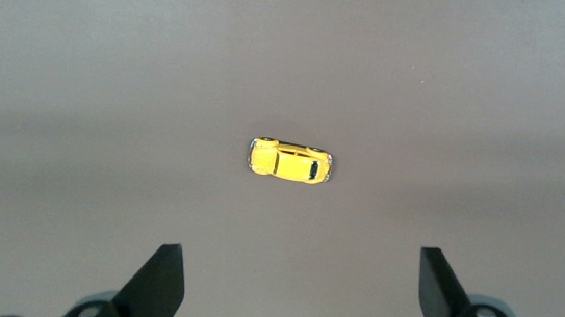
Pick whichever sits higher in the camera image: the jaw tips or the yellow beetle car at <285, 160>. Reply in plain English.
The yellow beetle car at <285, 160> is higher in the camera image.
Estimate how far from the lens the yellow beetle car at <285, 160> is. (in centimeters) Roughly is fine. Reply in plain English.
About 52 cm.
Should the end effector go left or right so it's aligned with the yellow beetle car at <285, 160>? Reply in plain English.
Left!
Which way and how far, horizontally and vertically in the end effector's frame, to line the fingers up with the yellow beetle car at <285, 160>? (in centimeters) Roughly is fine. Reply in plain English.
Move the gripper 5 cm left and 5 cm down.
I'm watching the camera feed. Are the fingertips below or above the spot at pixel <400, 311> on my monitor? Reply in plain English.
In the image, the fingertips are above the spot at pixel <400, 311>.
